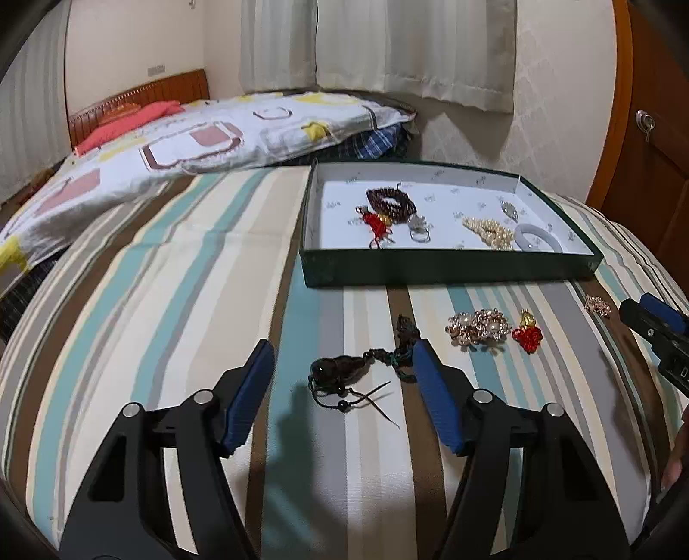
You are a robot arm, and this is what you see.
> So how far away from us is the point at <467, 129> in this picture?
Looks like 0.765 metres.
> So how far away from us is the point at <244, 192> in this picture?
Looks like 0.325 metres.
> So how far away from us is the point at <466, 114> in this picture?
Looks like 0.733 metres.
> So how far away from us is the point at <128, 194> in this picture?
Looks like 0.365 metres.
> So how far away from us is the point at <133, 343> in this picture?
Looks like 0.149 metres.
> So how far away from us is the point at <364, 190> in this picture?
Looks like 0.327 metres.
> For the log: distance between the point at <364, 190> and the point at <128, 194>?
About 0.445 metres.
